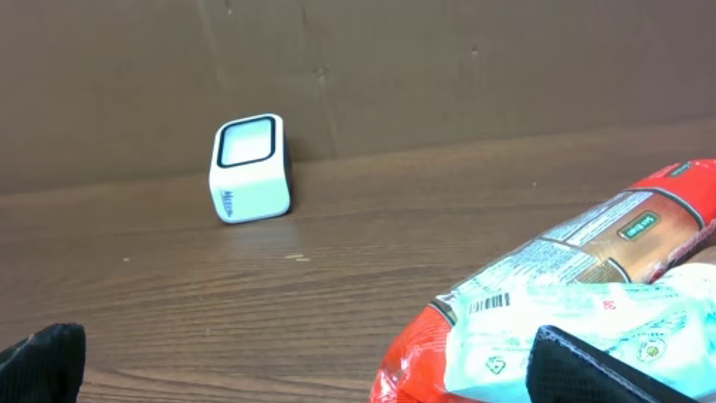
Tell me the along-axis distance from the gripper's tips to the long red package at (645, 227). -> 184 mm
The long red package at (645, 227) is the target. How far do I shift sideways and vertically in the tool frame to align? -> right: 219 mm / down: 78 mm
